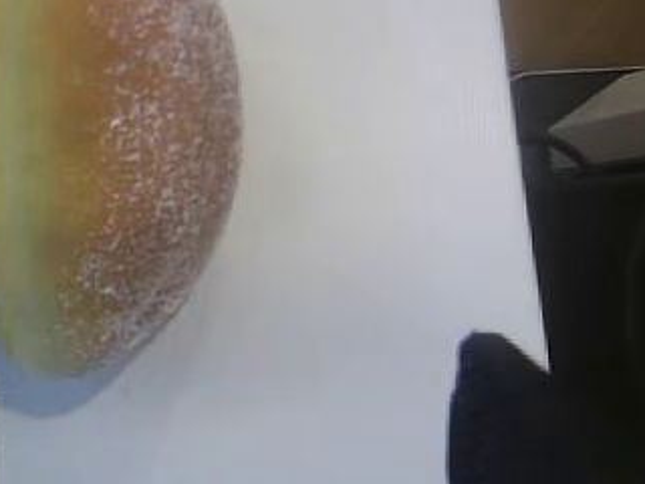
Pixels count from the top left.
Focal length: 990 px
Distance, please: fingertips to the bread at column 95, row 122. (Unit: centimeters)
9.4 centimeters

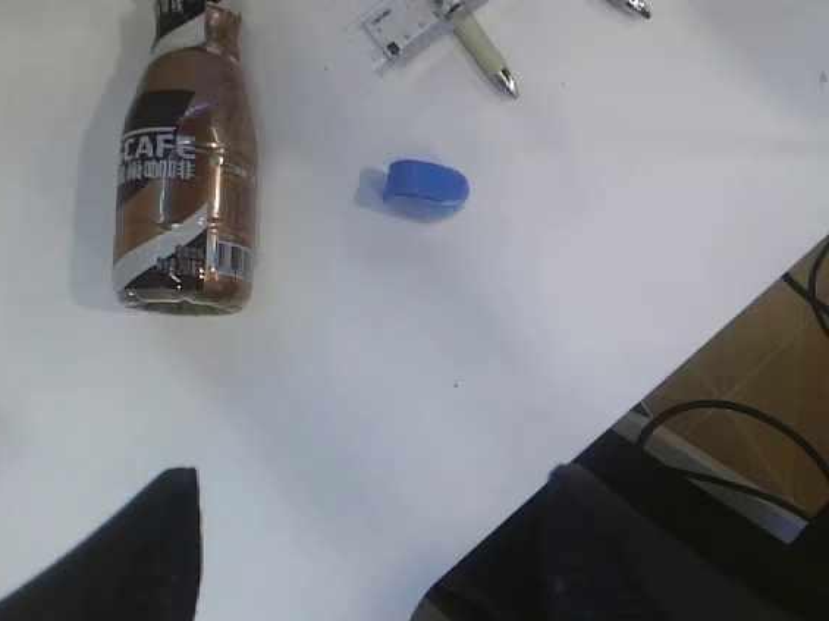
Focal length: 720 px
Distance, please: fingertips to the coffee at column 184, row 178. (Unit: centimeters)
20.7 centimeters

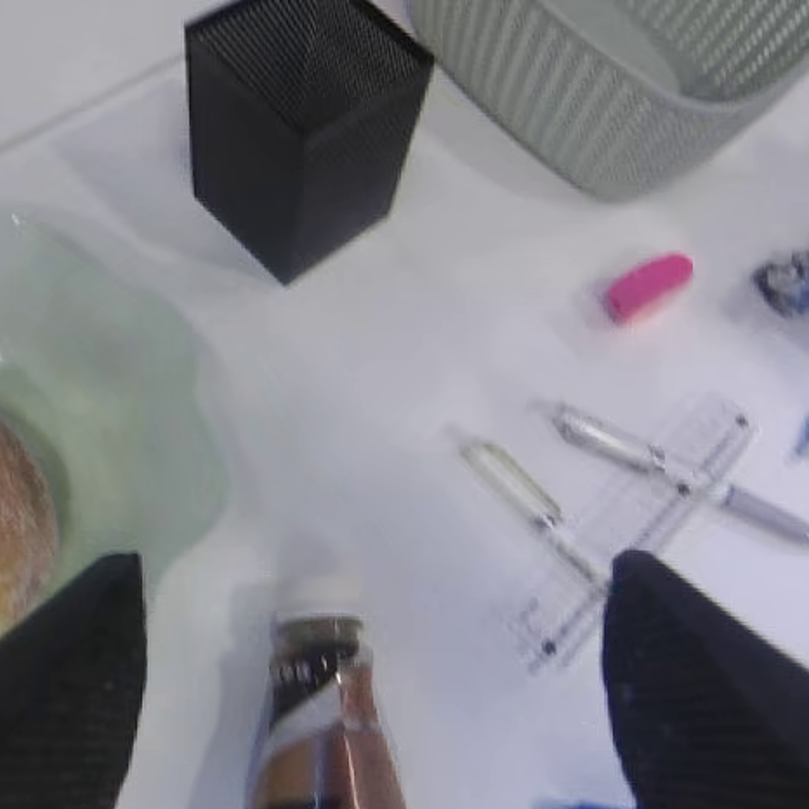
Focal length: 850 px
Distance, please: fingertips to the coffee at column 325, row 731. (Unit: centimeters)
18.9 centimeters

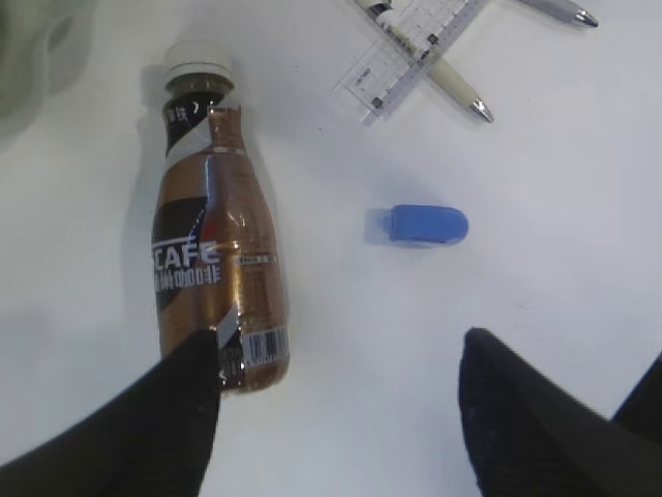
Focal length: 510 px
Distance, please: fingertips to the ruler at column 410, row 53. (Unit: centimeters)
22.2 centimeters

